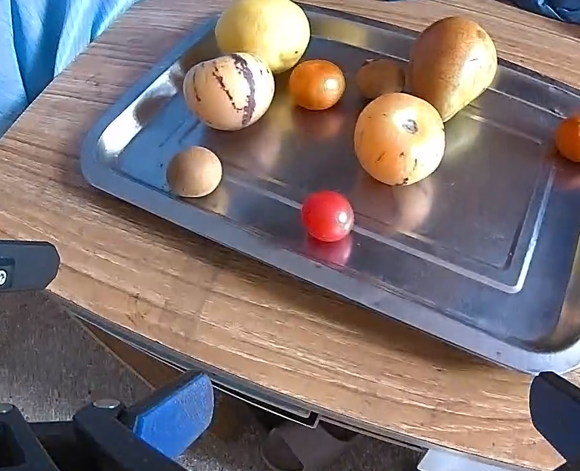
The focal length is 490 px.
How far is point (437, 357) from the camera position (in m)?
0.21

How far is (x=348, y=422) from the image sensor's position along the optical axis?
19.9cm

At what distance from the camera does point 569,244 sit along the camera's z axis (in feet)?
0.75

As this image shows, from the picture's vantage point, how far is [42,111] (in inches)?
13.11

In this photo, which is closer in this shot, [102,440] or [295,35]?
[102,440]

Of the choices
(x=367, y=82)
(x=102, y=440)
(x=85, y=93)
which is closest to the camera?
(x=102, y=440)

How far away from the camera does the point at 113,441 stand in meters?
0.08

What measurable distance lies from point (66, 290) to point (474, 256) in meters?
0.21

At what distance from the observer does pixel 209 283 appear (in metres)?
0.24

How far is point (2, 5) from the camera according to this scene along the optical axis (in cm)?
30.9

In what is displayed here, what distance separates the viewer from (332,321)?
22.2 cm

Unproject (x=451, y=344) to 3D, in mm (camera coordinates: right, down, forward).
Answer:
(67, 46, 195)

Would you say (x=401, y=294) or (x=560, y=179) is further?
(x=560, y=179)

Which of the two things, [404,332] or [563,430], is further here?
[404,332]

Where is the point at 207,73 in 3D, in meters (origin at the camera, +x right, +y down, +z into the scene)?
(-0.047, -0.089, 0.261)

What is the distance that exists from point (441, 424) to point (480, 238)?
0.323ft

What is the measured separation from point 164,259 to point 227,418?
719 millimetres

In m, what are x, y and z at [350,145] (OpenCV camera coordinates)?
(0.034, -0.052, 0.280)

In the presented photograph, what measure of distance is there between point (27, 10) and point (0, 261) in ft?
0.98

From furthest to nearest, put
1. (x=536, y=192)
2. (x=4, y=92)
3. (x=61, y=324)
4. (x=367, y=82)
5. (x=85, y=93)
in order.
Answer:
(x=61, y=324)
(x=4, y=92)
(x=85, y=93)
(x=367, y=82)
(x=536, y=192)

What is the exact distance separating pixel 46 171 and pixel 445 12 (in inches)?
12.75

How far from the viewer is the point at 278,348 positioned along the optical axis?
0.22 m

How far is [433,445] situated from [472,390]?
0.03m
